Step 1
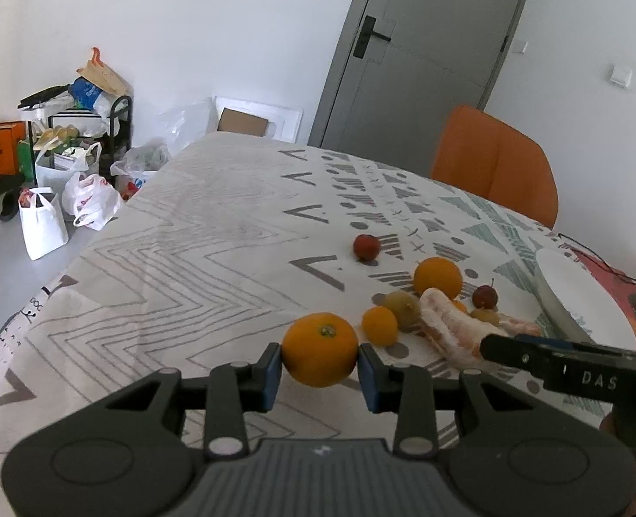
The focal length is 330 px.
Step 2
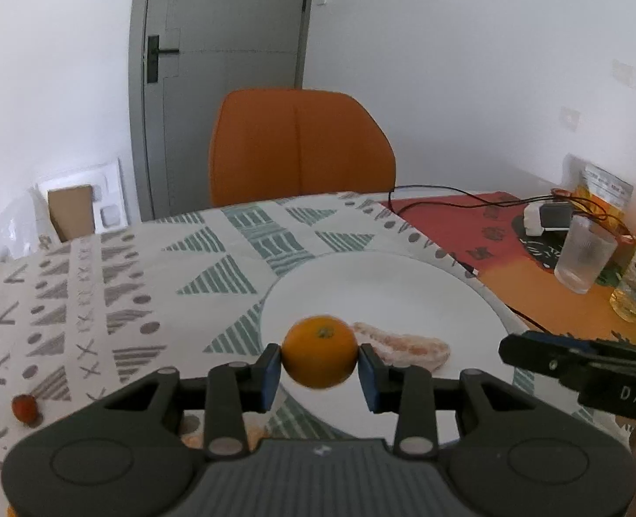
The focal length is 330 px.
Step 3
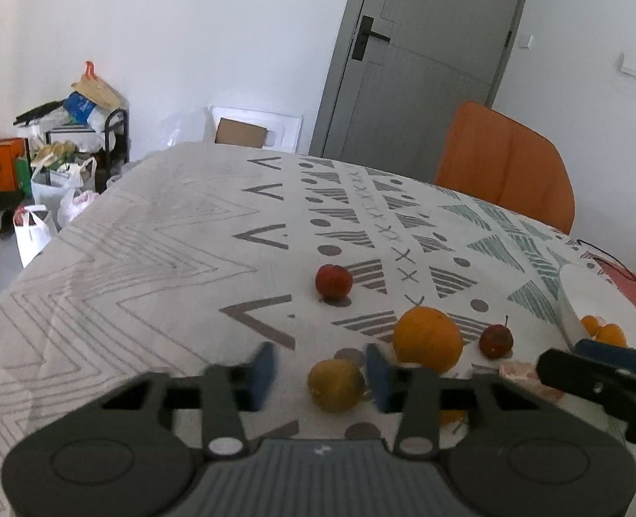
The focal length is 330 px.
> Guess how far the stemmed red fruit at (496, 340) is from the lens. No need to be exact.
19 centimetres
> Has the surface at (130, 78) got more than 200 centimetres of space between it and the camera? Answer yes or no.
no
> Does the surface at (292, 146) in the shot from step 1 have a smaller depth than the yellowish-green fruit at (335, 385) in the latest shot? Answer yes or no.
no
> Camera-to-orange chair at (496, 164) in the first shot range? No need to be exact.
78 centimetres
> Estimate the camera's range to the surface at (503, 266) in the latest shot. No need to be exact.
30 centimetres
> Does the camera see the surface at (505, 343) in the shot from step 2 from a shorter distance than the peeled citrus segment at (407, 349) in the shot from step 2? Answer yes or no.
yes
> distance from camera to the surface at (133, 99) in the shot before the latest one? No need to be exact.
116 centimetres
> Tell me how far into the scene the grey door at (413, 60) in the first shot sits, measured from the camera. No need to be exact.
137 centimetres
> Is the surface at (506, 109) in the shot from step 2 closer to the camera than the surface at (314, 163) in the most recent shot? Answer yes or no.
no
